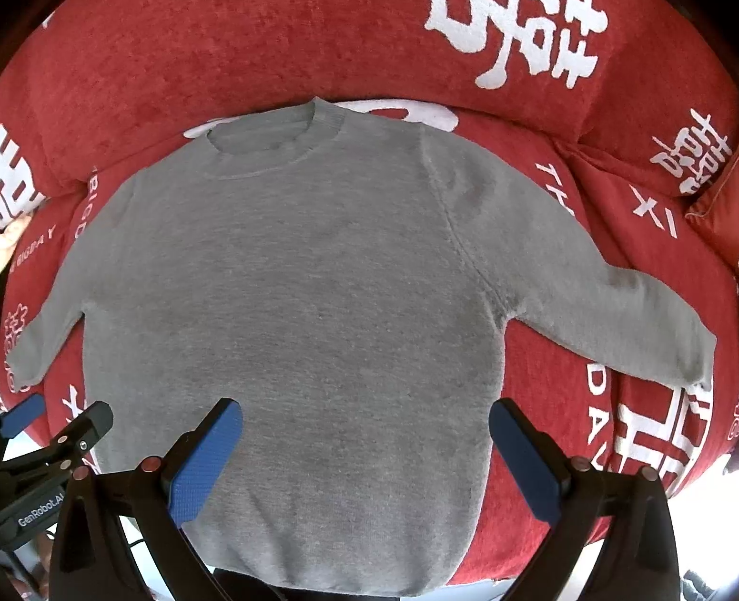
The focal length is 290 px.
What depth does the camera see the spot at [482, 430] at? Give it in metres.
approximately 0.184 m

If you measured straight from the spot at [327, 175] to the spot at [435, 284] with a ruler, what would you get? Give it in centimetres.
approximately 13.1 cm

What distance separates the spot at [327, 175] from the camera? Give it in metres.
approximately 0.238 m

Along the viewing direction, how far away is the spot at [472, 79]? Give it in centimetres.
approximately 20.4 cm

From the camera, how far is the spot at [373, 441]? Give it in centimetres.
approximately 18.7 cm

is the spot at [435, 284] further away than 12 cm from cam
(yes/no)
yes

